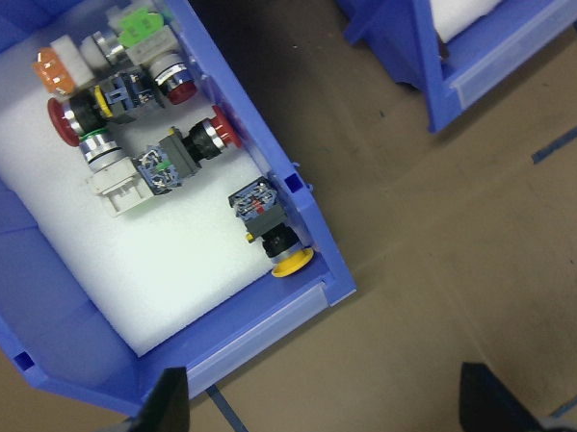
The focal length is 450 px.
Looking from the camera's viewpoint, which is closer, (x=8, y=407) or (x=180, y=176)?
(x=180, y=176)

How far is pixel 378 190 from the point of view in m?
0.41

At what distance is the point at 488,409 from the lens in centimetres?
12.4

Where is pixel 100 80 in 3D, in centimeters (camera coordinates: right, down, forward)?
(-13.9, -10.1, 33.0)

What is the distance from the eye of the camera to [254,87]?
39.4cm

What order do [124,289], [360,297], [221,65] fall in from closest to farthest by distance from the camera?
[221,65]
[124,289]
[360,297]

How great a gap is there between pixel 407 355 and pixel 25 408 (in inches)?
13.96

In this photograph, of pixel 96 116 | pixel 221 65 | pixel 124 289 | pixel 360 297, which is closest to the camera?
pixel 221 65

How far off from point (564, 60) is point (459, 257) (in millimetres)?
211

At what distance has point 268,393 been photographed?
16.51 inches

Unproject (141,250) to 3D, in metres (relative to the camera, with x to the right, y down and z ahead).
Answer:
(-0.123, 0.029, 0.372)

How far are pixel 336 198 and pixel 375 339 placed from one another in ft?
0.46

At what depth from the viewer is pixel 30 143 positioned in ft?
1.16

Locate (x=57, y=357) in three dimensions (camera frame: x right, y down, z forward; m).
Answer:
(-0.147, 0.090, 0.284)

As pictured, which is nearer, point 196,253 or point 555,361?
point 196,253

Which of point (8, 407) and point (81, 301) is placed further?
point (8, 407)

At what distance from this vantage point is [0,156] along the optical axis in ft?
1.16

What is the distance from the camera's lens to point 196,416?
16.34 inches

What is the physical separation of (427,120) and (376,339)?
0.692 ft

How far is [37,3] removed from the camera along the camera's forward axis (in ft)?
1.05

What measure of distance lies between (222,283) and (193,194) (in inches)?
3.16

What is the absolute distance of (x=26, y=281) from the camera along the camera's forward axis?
0.30 meters

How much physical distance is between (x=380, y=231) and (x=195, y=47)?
0.787 ft
